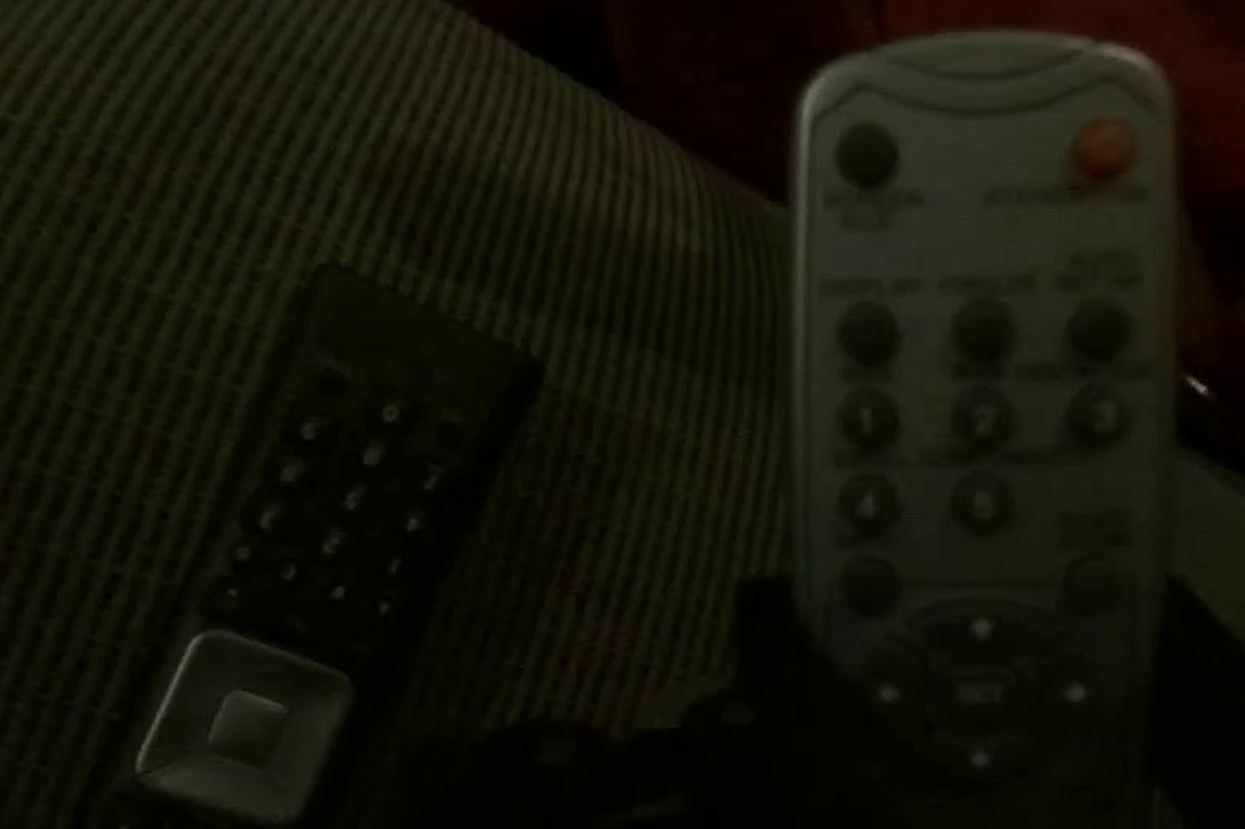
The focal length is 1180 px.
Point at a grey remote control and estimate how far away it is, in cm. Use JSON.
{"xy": [983, 256], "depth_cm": 14.7}
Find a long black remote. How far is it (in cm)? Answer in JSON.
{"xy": [397, 398], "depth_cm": 24.9}
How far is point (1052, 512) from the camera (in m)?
0.15
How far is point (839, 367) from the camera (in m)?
0.15
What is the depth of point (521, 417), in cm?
26.8
